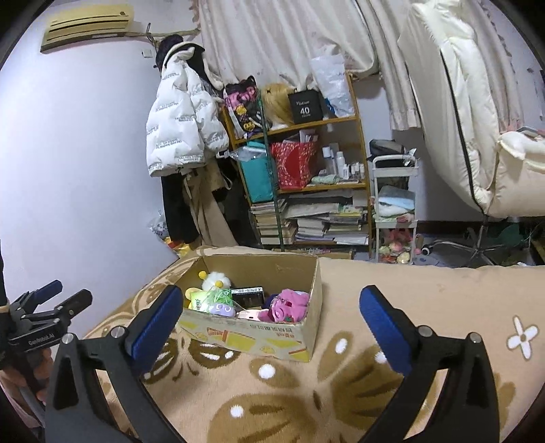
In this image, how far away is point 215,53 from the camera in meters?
1.01

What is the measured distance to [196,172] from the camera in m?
1.12

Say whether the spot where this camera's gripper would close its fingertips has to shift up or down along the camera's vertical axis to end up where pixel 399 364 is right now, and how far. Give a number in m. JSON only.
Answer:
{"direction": "down", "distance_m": 0.017}

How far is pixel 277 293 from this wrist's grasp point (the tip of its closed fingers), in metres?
0.29

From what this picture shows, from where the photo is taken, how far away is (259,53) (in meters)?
0.93

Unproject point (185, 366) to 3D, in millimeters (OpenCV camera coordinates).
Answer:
(-156, 254, 294)

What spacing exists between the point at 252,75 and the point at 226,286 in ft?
3.53

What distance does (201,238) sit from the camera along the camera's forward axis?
50.56 inches

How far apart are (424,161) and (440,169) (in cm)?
35.7

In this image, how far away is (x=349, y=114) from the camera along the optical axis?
80.2 cm

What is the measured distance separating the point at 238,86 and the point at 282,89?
0.744 ft

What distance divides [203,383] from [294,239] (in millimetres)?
1008

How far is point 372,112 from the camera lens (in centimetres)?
94.5

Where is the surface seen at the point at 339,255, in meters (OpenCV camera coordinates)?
(0.380, 0.166, 1.140)

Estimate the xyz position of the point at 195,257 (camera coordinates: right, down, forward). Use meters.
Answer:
(-0.262, 0.107, 0.687)

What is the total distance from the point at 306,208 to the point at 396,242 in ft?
1.72

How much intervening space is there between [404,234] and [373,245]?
0.665 feet

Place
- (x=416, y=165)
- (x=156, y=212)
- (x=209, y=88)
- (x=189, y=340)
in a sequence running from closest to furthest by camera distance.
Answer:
1. (x=189, y=340)
2. (x=416, y=165)
3. (x=209, y=88)
4. (x=156, y=212)

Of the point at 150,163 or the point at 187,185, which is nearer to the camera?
the point at 150,163

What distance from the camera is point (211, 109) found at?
0.95 metres

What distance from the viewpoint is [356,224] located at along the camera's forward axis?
1.05m

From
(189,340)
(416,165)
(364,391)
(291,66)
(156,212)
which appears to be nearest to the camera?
(364,391)

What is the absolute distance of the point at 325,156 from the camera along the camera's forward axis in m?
1.01

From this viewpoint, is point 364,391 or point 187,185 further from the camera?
point 187,185

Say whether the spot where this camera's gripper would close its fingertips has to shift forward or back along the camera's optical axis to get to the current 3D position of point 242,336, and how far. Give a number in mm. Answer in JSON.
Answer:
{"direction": "forward", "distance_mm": 144}

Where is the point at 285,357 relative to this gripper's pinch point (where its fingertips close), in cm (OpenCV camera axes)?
(2.0, 16.4, 14.7)

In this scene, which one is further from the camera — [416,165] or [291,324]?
[416,165]
